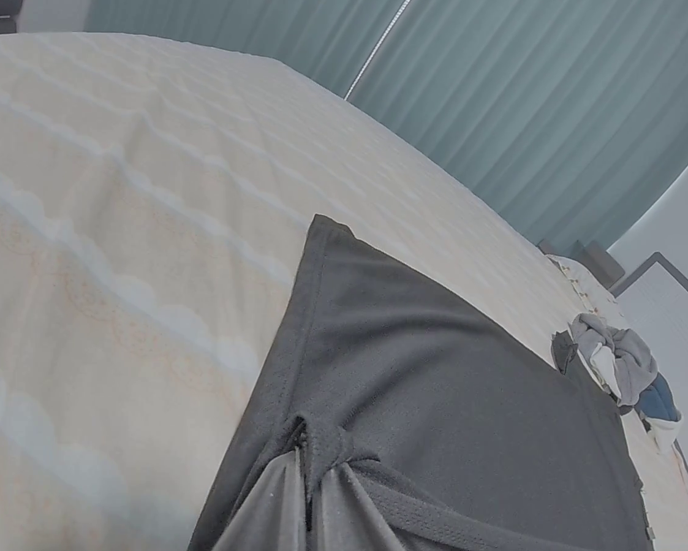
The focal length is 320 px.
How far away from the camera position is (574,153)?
1431 mm

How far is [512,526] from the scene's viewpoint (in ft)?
0.49

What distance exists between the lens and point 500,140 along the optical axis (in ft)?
4.81

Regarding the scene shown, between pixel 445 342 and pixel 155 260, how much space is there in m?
0.21

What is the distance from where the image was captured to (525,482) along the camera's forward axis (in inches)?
7.21

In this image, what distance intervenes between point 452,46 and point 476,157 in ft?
1.77

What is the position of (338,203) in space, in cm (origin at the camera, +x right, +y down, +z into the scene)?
(-0.5, -7.6, 33.7)

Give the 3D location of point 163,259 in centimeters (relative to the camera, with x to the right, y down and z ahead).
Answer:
(-9.6, -1.0, 15.4)

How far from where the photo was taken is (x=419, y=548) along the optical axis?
0.364 ft

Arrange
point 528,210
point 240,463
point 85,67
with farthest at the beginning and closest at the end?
point 528,210, point 85,67, point 240,463

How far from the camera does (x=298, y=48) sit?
1375mm

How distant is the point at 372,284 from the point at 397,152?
2.289ft

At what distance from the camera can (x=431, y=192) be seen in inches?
27.28

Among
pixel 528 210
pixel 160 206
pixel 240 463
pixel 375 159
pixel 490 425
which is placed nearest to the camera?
pixel 240 463

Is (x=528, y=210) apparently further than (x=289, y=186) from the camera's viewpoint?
Yes

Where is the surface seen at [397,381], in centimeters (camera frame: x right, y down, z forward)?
(3.2, 6.1, 18.0)

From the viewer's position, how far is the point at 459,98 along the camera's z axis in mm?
1395

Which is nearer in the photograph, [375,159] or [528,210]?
[375,159]

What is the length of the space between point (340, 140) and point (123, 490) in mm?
585

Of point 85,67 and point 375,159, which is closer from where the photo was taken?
point 85,67

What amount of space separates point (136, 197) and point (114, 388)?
0.13 m

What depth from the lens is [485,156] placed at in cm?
152.1

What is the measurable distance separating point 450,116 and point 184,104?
4.734 feet
